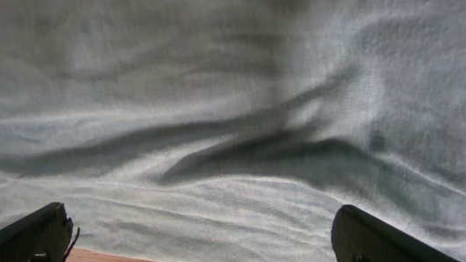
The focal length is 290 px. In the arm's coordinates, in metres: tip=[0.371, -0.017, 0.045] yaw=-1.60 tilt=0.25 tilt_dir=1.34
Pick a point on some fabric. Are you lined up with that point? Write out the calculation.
Fabric: pixel (206, 100)
Where the gripper would land: (227, 145)
Gap right in the image: about -0.012 m
Gap up in the image: about 0.022 m
Image right, in the arm's axes = (cos(yaw), sin(yaw)) = (cos(-1.60), sin(-1.60)) = (-0.029, -1.000)
Image up, in the arm's axes = (-sin(yaw), cos(yaw)) = (1.000, -0.029)
Move = gap right * image right + gap up * image up = -0.012 * (-0.029, -1.000) + 0.022 * (1.000, -0.029) = (0.022, 0.011) m
New position = tip + move = (0.371, -0.017) + (0.022, 0.011) = (0.393, -0.006) m
Length of the move = sqrt(0.022^2 + 0.011^2) = 0.025 m
Lined up (within 0.02 m)? 0.025 >= 0.02, so no
